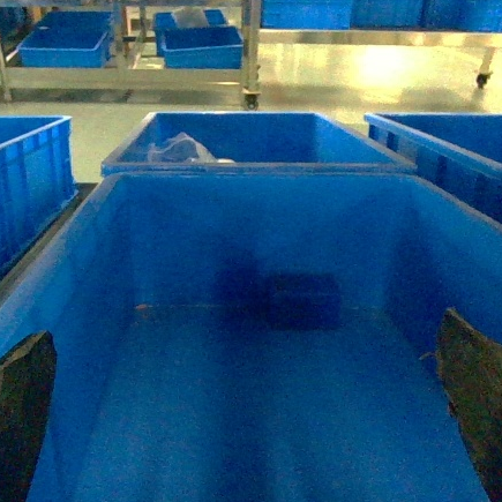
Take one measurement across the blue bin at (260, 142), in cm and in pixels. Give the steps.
True size ≈ 34.3 cm
Opposite edges: (121, 144), (373, 141)
Size in the image = √((373 − 121)² + (144 − 141)²) = 252 px
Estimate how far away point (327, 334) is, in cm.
48.0
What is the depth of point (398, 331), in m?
0.476
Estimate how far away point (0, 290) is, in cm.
59.0
